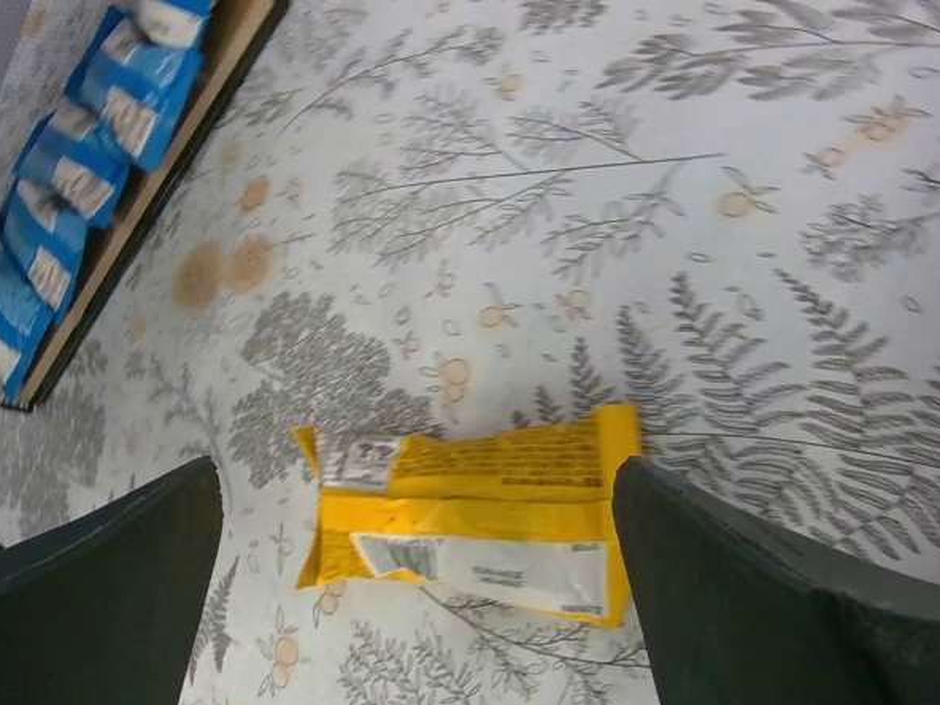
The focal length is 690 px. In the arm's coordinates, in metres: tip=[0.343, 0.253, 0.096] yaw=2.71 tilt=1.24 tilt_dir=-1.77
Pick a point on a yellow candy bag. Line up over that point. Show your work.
Yellow candy bag: pixel (480, 515)
Where the gripper would land: (548, 505)
Gap right in the image ≈ -0.022 m
Gap up in the image ≈ -0.002 m
Image right, in the arm's axes = (cos(yaw), sin(yaw)) = (cos(2.71), sin(2.71)) = (-0.908, 0.418)
Image up, in the arm's axes = (-sin(yaw), cos(yaw)) = (-0.418, -0.908)
Move = gap right × image right + gap up × image up = -0.022 × (-0.908, 0.418) + (-0.002) × (-0.418, -0.908) = (0.021, -0.007) m
New position = tip + move = (0.343, 0.253) + (0.021, -0.007) = (0.364, 0.246) m
Length of the move = √(0.021² + (-0.007)²) = 0.022 m
Lined up to begin with (within 0.02 m)? 0.022 ≥ 0.02, so no
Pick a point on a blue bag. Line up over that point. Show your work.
Blue bag: pixel (73, 159)
Where the gripper would land: (548, 505)
Gap right in the image ≈ -0.264 m
Gap up in the image ≈ 0.212 m
Image right, in the arm's axes = (cos(yaw), sin(yaw)) = (cos(2.71), sin(2.71)) = (-0.908, 0.418)
Image up, in the arm's axes = (-sin(yaw), cos(yaw)) = (-0.418, -0.908)
Move = gap right × image right + gap up × image up = -0.264 × (-0.908, 0.418) + 0.212 × (-0.418, -0.908) = (0.151, -0.303) m
New position = tip + move = (0.343, 0.253) + (0.151, -0.303) = (0.494, -0.050) m
Length of the move = √(0.151² + (-0.303)²) = 0.339 m
Lined up to begin with (within 0.02 m)? 0.339 ≥ 0.02, so no
